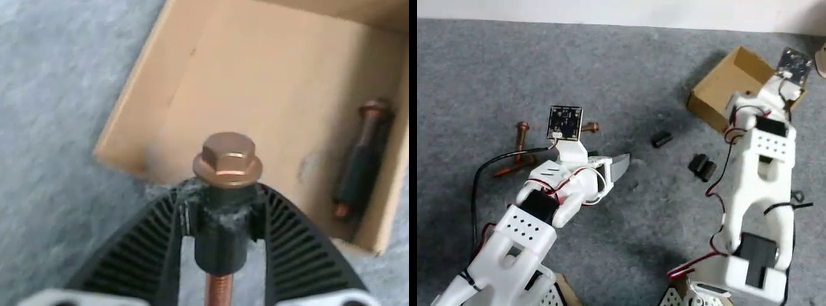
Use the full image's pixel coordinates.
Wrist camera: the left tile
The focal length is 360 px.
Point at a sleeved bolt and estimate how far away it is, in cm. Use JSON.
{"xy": [228, 160], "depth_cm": 10.1}
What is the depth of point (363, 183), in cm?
20.5
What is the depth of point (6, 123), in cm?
27.4
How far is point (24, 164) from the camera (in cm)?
26.0
